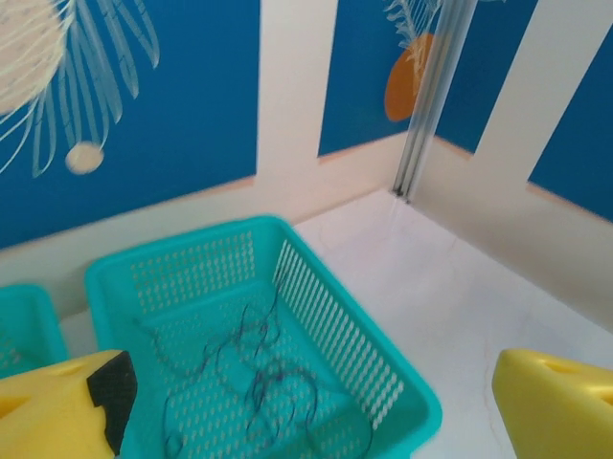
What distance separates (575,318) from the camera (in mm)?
589

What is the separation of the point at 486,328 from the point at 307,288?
28.2 cm

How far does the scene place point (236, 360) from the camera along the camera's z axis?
47.1 cm

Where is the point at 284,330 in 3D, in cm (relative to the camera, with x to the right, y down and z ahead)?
(-3.0, 13.8, 51.2)

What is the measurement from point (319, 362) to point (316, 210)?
1.084 feet

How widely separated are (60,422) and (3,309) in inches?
16.73

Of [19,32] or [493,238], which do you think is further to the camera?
[493,238]

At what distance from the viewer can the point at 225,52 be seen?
44.9cm

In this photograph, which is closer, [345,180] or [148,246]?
[148,246]

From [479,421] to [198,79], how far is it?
527mm

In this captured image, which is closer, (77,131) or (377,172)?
(77,131)

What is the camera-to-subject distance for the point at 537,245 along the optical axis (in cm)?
68.9

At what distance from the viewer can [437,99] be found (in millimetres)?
742

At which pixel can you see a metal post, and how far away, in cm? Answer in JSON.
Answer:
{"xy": [426, 96], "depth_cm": 74.5}

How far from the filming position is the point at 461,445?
0.42 metres

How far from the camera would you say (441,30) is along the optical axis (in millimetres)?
672

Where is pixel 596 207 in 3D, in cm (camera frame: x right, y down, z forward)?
(46.4, -3.4, 59.7)

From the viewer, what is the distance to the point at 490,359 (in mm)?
515
